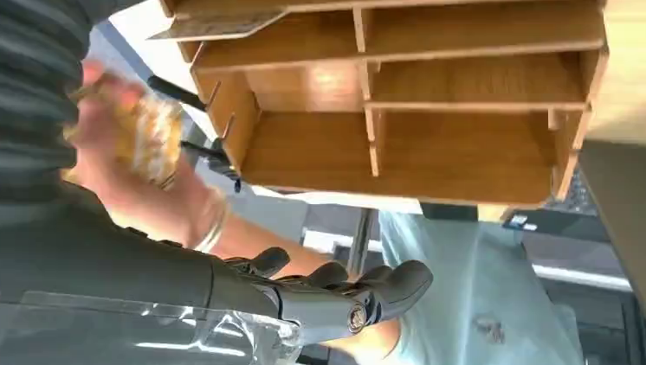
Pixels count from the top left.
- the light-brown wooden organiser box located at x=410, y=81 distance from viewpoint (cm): 20
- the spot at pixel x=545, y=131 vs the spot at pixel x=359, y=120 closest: spot at pixel x=545, y=131
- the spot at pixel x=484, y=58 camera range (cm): 19
